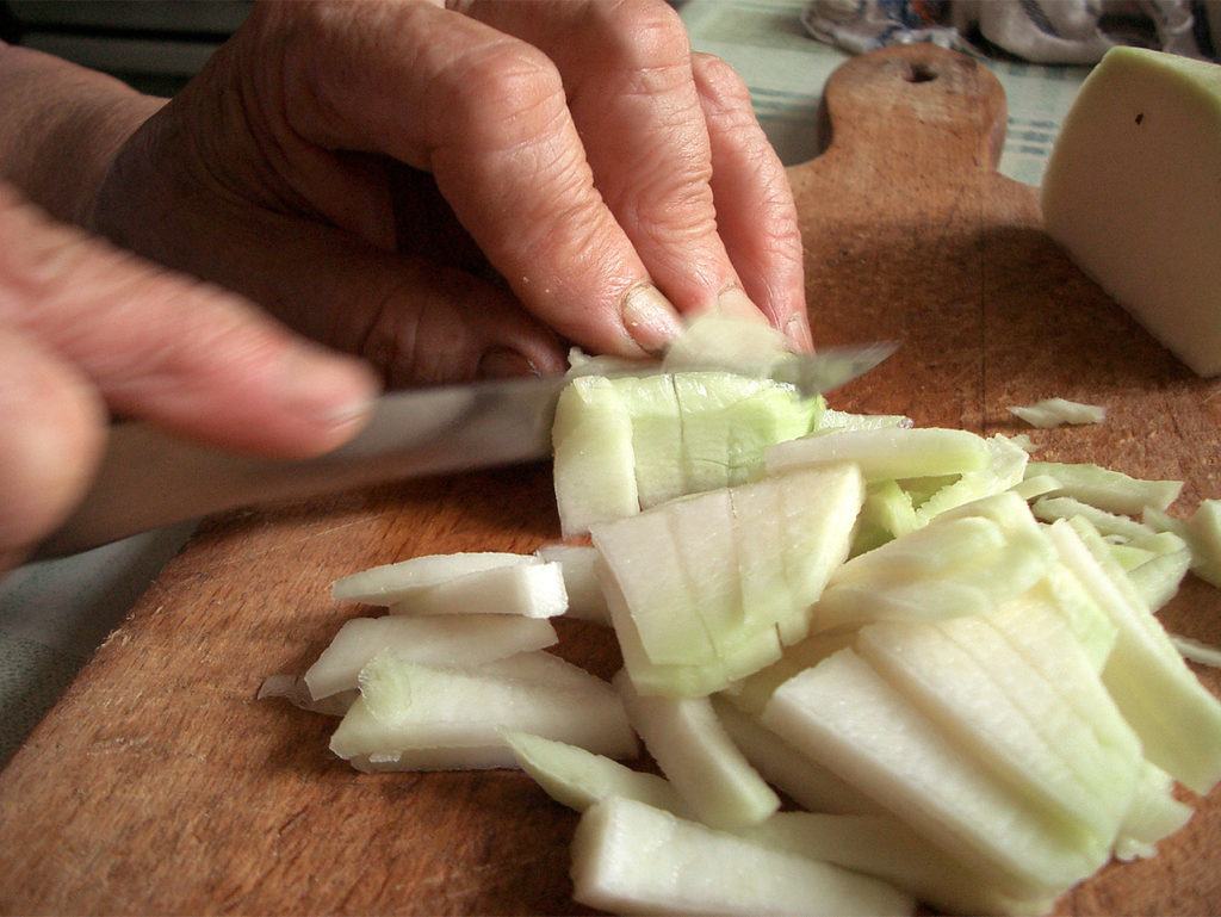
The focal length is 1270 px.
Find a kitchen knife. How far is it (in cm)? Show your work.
Location: (378, 453)
Edge pixels: (43, 545), (892, 349)
Span in pixels = sqrt((892 - 43)**2 + (545 - 349)**2) = 871 px
Actual span ~ 13.0 cm
Depth = focal length * actual span / span in pixels = 1270 * 13.0 / 871 = 19.0 cm
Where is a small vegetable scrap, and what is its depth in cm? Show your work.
Location: (1059, 413)
Edge pixels: (1009, 410), (1105, 413)
Span in pixels = sqrt((1105 - 1009)**2 + (413 - 410)**2) = 96 px
Actual span ~ 1.7 cm
Depth = focal length * actual span / span in pixels = 1270 * 1.7 / 96 = 22.5 cm
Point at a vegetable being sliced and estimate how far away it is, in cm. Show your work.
Location: (718, 587)
Edge pixels: (620, 645), (862, 487)
Span in pixels = sqrt((862 - 620)**2 + (645 - 487)**2) = 289 px
Actual span ~ 4.0 cm
Depth = focal length * actual span / span in pixels = 1270 * 4.0 / 289 = 17.6 cm
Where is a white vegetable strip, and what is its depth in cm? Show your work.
Location: (923, 776)
Edge pixels: (789, 681), (1072, 884)
Span in pixels = sqrt((1072 - 789)**2 + (884 - 681)**2) = 348 px
Actual span ~ 4.3 cm
Depth = focal length * actual span / span in pixels = 1270 * 4.3 / 348 = 15.7 cm
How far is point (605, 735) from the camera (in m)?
0.177
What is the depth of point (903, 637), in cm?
16.5
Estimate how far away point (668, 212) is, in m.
0.223
